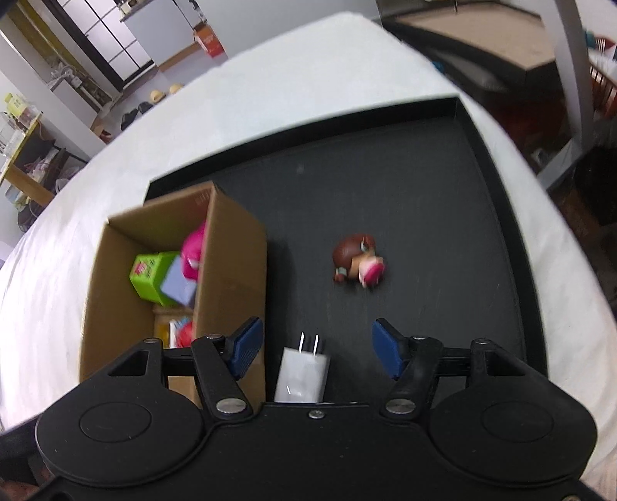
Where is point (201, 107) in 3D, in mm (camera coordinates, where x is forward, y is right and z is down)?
(461, -220, -280)

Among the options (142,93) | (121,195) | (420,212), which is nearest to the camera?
(420,212)

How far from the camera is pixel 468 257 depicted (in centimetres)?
21.7

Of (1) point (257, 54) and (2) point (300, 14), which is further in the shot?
(2) point (300, 14)

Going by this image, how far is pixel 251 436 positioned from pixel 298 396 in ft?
0.540

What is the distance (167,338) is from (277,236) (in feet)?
0.522

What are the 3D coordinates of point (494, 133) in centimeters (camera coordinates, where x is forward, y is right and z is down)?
(24.9, 19.2, -13.3)

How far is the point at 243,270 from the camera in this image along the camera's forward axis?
21.2 centimetres

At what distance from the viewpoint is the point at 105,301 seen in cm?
22.2

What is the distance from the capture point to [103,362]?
204 millimetres

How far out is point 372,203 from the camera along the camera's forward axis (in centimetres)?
26.1

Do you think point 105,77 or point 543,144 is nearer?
point 543,144

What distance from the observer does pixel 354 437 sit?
0.157 ft

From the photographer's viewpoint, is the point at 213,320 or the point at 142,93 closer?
the point at 213,320

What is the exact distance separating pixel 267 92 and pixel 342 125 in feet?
0.669

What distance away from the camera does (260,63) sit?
46.7cm

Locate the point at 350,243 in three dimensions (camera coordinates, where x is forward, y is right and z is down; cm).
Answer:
(22.6, 2.6, -0.9)

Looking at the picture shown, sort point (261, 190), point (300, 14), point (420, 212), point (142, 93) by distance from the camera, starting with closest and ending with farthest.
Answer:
point (420, 212)
point (261, 190)
point (300, 14)
point (142, 93)

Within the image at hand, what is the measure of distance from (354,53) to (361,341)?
1.438 feet

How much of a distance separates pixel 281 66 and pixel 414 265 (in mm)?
430

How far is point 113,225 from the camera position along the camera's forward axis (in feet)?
0.771

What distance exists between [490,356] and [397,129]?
0.884 feet

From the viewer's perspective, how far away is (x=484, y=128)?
254 millimetres
